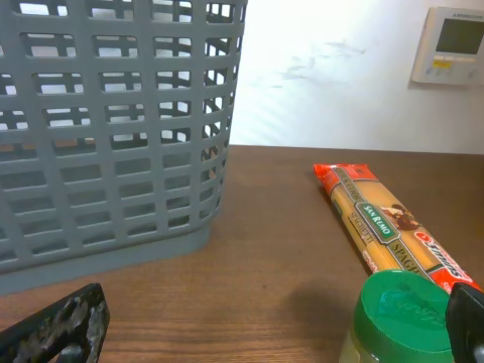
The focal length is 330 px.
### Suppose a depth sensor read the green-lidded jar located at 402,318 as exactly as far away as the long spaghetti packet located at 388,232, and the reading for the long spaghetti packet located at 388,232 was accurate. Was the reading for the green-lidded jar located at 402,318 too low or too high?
too high

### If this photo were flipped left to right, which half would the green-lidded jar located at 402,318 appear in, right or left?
left

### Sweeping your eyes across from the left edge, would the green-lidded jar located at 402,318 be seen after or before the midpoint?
after

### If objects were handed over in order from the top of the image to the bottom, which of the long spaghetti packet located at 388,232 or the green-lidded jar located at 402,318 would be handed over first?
the long spaghetti packet

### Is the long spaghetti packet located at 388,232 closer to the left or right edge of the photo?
right

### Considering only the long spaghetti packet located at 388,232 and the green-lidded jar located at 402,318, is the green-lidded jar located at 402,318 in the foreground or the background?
the foreground

